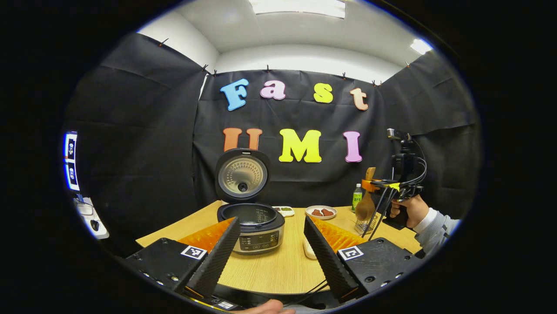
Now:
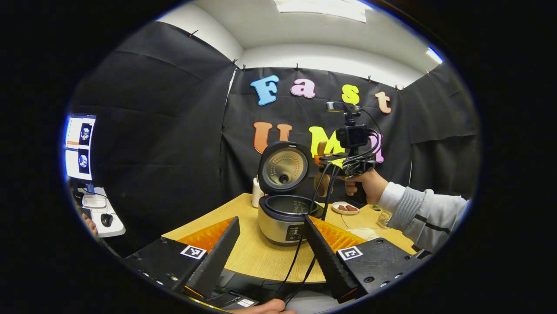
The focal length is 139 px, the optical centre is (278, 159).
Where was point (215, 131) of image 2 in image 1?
[186, 139]
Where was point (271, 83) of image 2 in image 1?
[241, 86]
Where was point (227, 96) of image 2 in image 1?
[198, 103]
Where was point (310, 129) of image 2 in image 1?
[281, 132]
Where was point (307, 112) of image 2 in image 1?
[278, 114]
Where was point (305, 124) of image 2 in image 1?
[276, 127]
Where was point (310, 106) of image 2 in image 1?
[280, 108]
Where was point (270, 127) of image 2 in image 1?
[240, 133]
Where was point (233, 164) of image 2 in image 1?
[206, 171]
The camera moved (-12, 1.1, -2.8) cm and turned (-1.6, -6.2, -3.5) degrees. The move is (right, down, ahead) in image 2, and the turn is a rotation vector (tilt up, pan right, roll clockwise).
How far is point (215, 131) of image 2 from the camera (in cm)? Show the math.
Same point in image 1: (186, 139)
Lens distortion: too large to triangulate
Estimated depth: about 109.8 cm
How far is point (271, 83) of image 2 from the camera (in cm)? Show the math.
Same point in image 1: (241, 86)
Lens distortion: too large to triangulate
Estimated depth: about 118.6 cm
